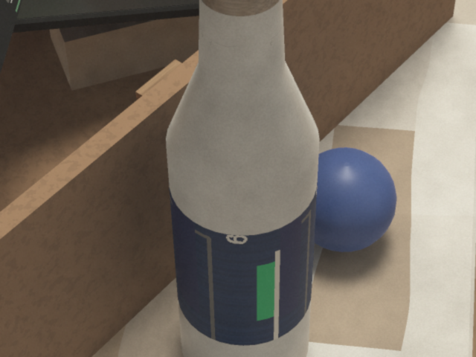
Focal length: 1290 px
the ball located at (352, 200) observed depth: 60.4 cm.
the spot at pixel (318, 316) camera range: 61.5 cm.
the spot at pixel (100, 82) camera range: 71.8 cm.
